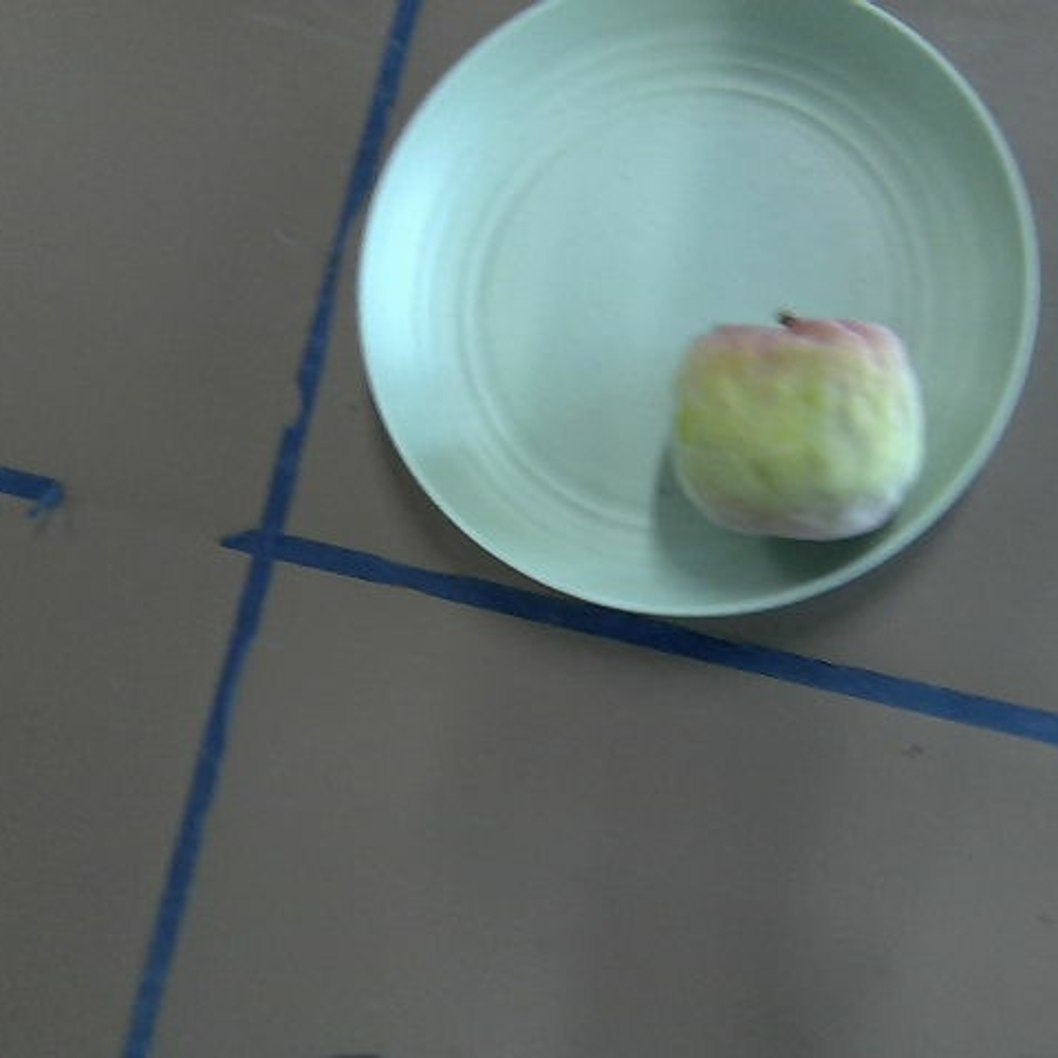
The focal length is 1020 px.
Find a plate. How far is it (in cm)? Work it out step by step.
Position in the image: (633, 175)
Endpoints: (360, 308), (1034, 308)
Apparent size = 1034 - 360 = 674 px
Real size ≈ 22.9 cm
Distance = focal length * real size / apparent size = 1020 * 22.9 / 674 = 34.7 cm
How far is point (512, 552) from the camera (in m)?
0.34
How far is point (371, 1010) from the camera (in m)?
0.36
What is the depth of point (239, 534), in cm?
39.0
